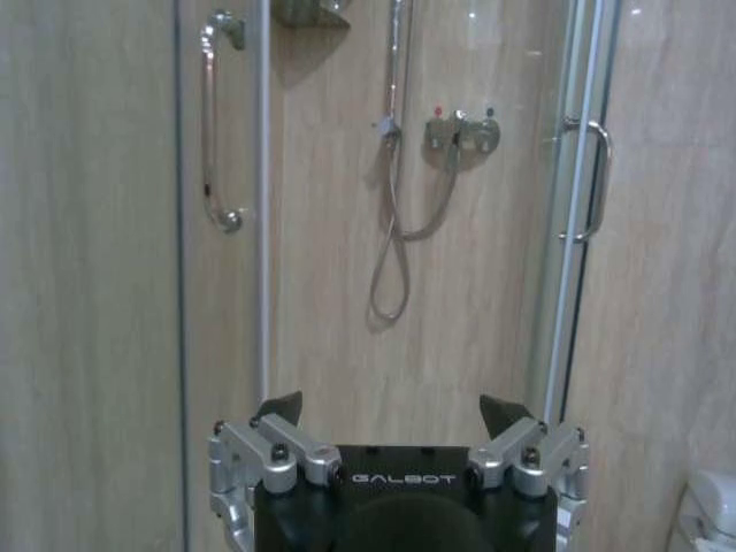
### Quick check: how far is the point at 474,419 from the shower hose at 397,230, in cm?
49.0 centimetres

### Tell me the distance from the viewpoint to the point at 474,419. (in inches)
45.0 inches

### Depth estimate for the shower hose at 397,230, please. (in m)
1.158 metres

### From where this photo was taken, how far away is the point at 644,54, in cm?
94.6 centimetres

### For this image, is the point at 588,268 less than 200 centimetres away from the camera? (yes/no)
yes

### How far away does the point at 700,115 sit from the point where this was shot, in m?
0.930 metres

